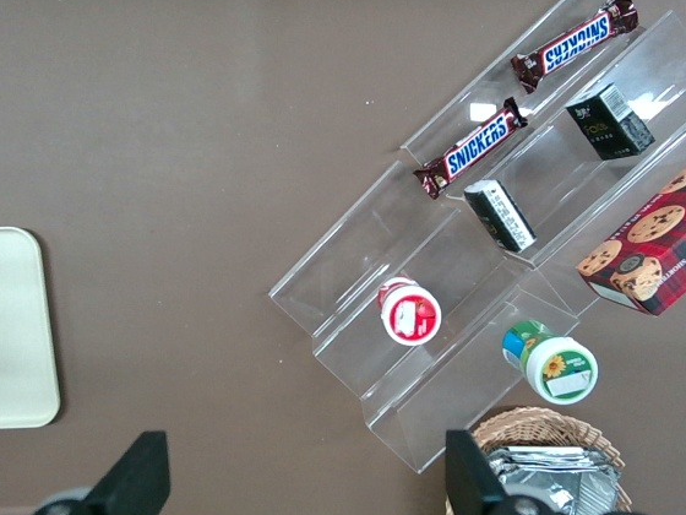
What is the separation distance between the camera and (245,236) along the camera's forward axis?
0.591m

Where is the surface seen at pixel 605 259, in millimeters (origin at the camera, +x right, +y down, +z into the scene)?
(214, 2, 400)

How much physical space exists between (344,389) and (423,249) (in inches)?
8.01

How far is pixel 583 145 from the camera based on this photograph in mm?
578

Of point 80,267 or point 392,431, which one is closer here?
point 392,431

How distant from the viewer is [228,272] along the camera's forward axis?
23.41 inches

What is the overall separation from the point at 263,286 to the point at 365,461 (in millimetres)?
266

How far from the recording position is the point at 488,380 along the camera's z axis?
0.527 m

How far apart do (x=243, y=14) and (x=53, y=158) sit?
27.7 centimetres

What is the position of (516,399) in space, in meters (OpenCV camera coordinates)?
(0.223, 0.183, 0.625)

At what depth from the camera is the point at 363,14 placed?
56.7 cm

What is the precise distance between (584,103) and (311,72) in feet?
0.965

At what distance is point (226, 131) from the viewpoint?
576mm

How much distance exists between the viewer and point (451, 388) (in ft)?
1.746

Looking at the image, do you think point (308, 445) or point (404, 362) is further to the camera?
point (308, 445)

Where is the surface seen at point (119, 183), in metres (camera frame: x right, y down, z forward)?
(-0.265, -0.088, 0.580)

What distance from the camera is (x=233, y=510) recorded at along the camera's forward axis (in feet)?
2.066

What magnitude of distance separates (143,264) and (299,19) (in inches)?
13.46

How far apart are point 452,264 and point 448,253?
0.015 m

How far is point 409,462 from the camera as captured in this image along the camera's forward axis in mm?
524
